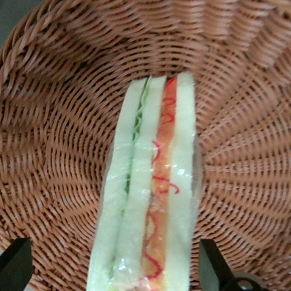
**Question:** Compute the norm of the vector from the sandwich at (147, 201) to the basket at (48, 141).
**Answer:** 5.4 inches

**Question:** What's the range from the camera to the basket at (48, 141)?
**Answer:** 10.0 inches

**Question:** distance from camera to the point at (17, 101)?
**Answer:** 8.7 inches

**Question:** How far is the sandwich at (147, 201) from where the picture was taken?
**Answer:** 6.1 inches

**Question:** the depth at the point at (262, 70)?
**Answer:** 8.3 inches

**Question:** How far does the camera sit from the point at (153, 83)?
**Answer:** 8.0 inches

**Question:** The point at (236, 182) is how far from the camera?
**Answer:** 8.9 inches

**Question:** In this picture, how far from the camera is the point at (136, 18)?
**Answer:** 7.9 inches

